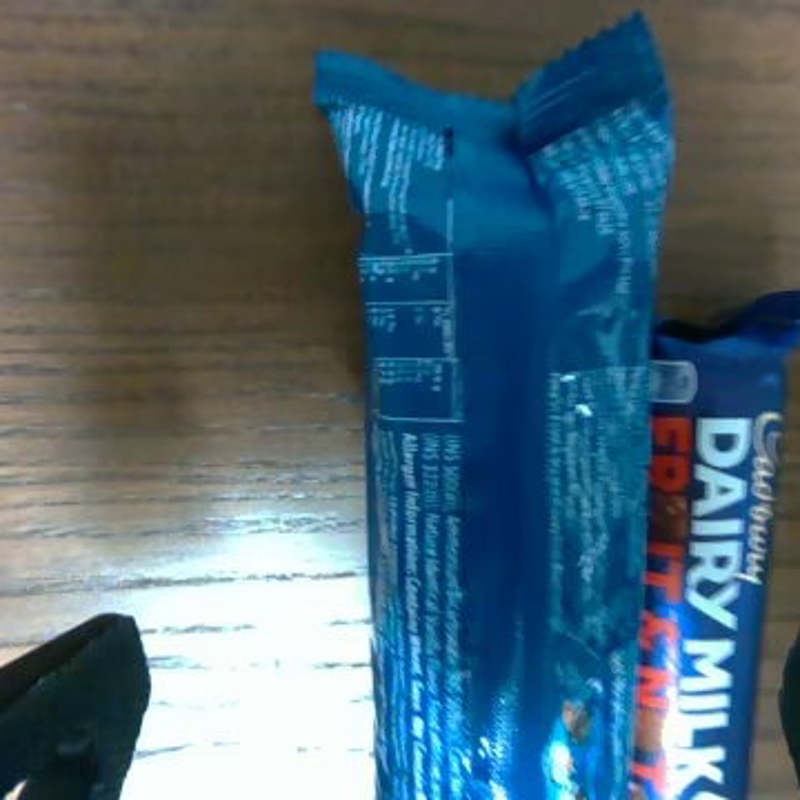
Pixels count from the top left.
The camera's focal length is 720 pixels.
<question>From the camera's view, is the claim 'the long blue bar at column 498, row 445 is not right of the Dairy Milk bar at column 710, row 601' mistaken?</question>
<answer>no</answer>
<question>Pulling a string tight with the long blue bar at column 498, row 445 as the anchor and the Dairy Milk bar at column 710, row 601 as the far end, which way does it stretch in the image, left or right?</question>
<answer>right</answer>
